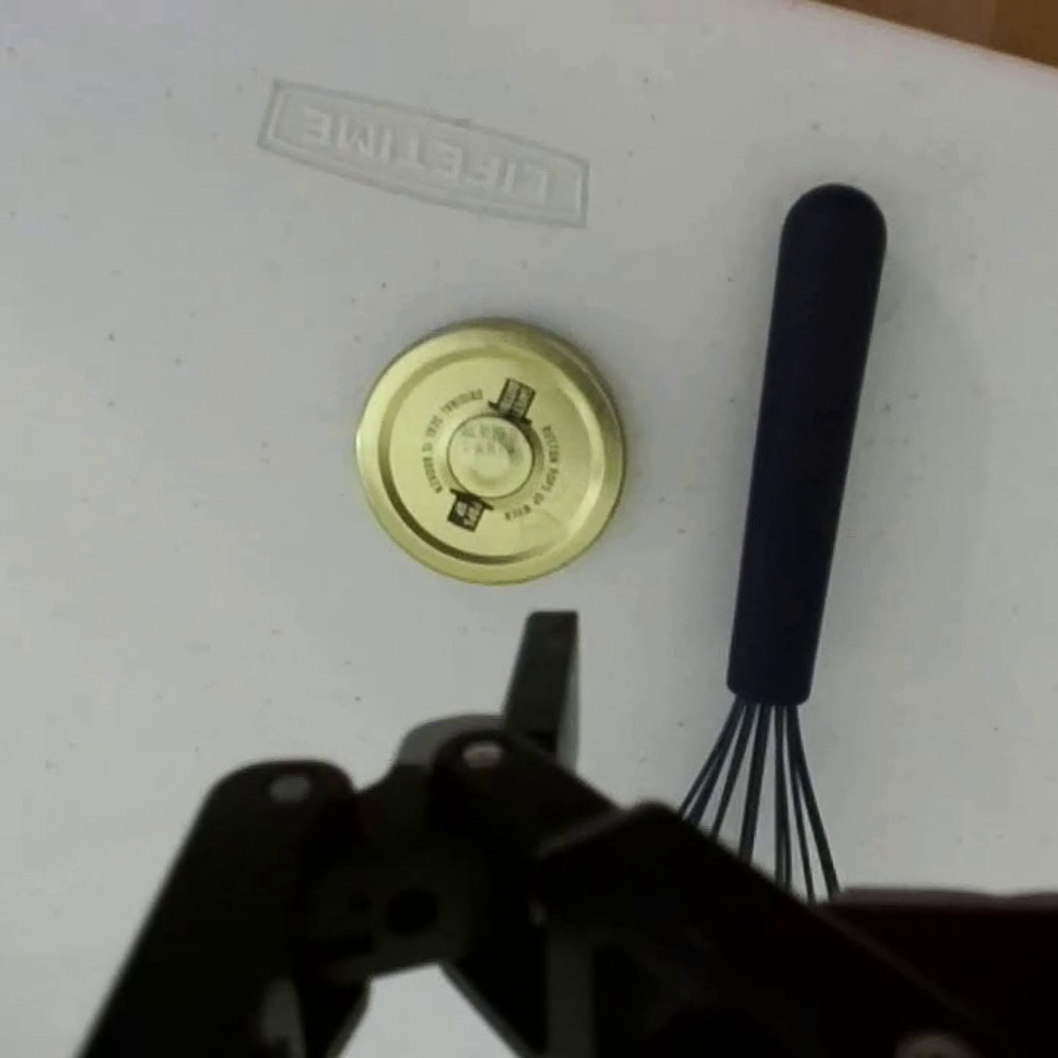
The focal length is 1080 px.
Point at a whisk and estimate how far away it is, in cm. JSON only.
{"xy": [833, 237], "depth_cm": 24.4}
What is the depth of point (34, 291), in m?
0.261
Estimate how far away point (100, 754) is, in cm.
29.7
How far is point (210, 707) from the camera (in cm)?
29.4
